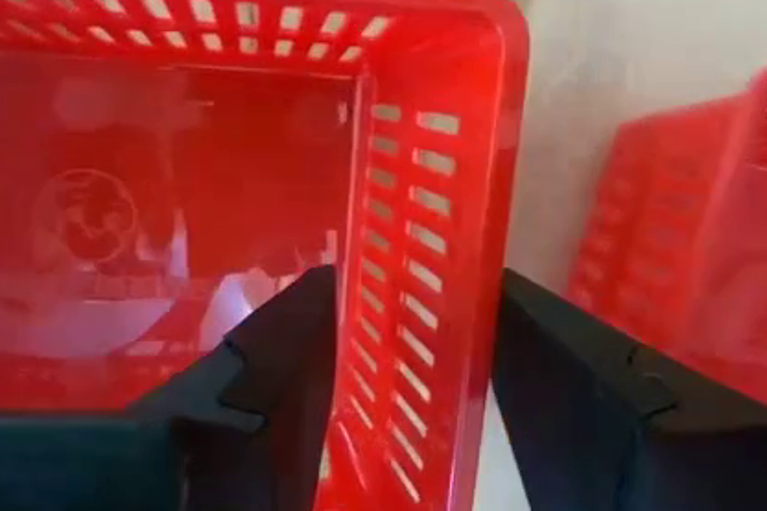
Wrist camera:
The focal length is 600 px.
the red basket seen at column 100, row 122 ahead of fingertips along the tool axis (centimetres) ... 3
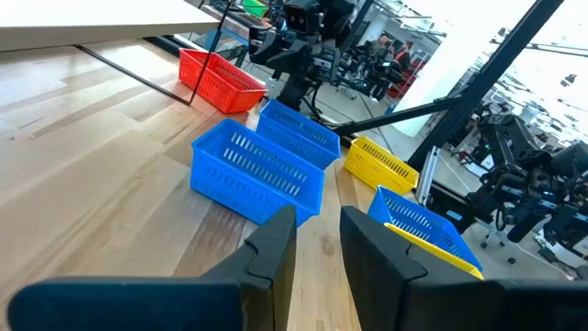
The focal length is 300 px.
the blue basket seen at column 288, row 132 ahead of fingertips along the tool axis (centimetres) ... 39
